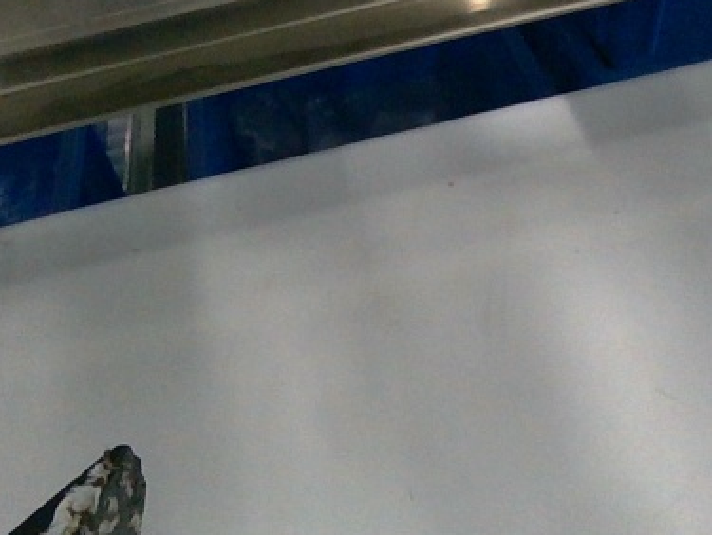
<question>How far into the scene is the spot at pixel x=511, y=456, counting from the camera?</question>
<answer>About 26.1 centimeters</answer>
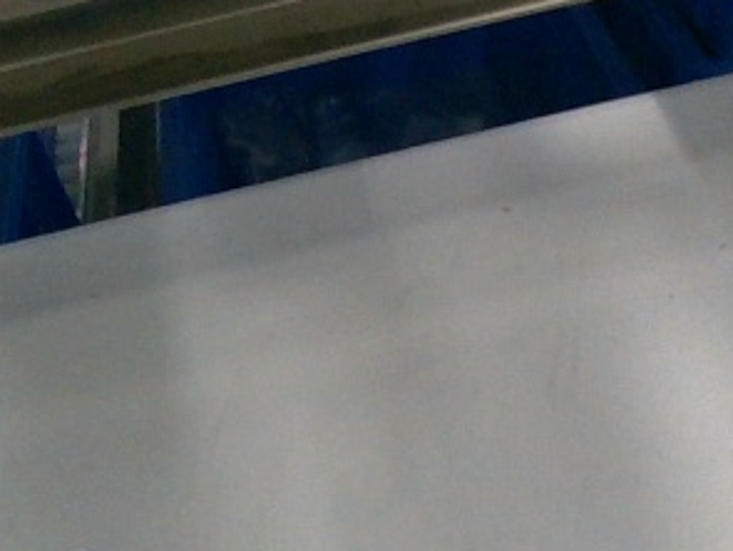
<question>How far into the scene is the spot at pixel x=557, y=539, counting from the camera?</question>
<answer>About 26.3 centimeters</answer>
